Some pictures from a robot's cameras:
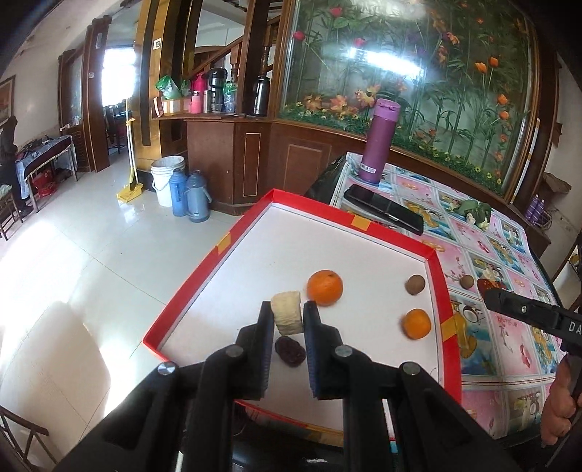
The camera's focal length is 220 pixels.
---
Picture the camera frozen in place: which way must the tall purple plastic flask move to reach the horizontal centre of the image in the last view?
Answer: Left
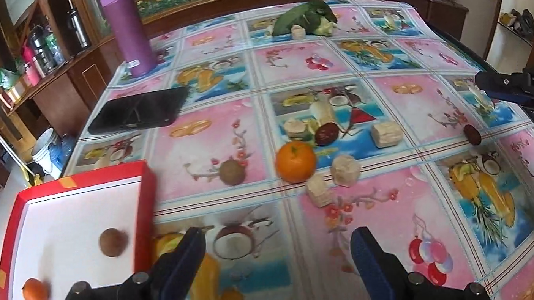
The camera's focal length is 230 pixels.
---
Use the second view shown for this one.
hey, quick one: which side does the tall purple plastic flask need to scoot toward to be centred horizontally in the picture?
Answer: Right
